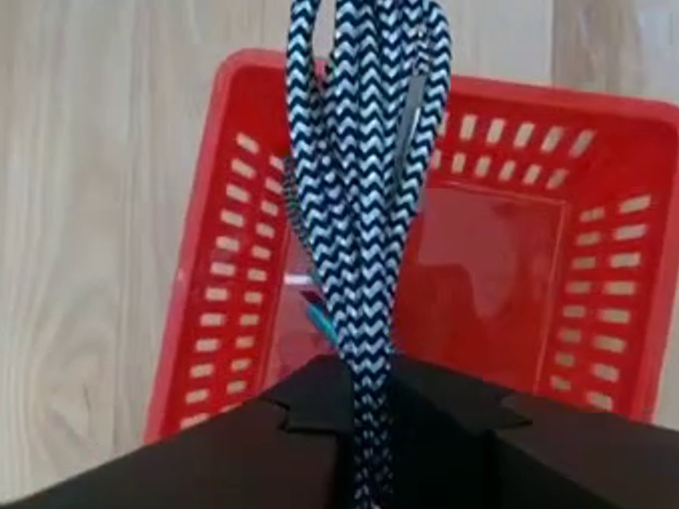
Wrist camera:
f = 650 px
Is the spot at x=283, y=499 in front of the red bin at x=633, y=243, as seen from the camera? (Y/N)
Y
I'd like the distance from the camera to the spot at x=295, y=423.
Roughly 6.7 centimetres from the viewpoint.
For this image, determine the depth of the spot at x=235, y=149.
That's 16.8 centimetres.
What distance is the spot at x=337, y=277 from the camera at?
It's about 9.9 centimetres away.
